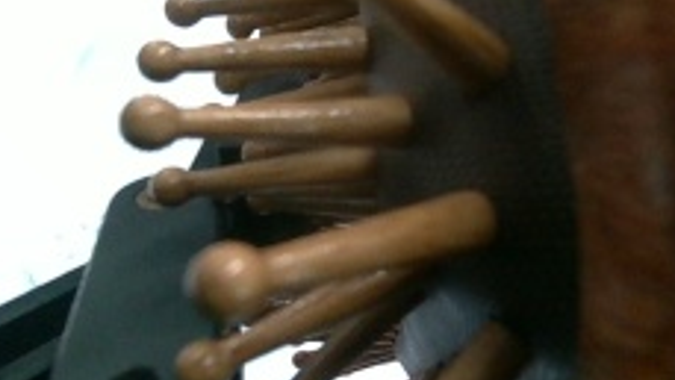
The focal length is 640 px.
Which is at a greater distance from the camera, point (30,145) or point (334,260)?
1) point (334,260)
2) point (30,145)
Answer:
2) point (30,145)
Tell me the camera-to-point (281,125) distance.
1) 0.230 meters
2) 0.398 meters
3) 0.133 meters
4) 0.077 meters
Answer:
4) 0.077 meters
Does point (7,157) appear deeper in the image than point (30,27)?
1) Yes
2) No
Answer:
2) No
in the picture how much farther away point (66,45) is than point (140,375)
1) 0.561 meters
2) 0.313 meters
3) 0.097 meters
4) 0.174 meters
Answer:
2) 0.313 meters
